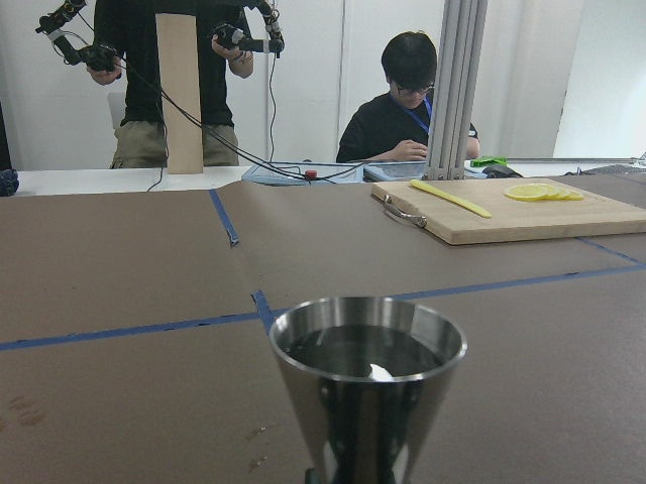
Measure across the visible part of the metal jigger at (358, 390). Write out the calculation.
Physical size ~ 5.1 cm
Edge pixels: (289, 390), (445, 390)
Size in the image = 445 - 289 = 156 px
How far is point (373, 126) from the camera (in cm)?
184.7
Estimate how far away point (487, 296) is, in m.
0.408
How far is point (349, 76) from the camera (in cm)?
265.2
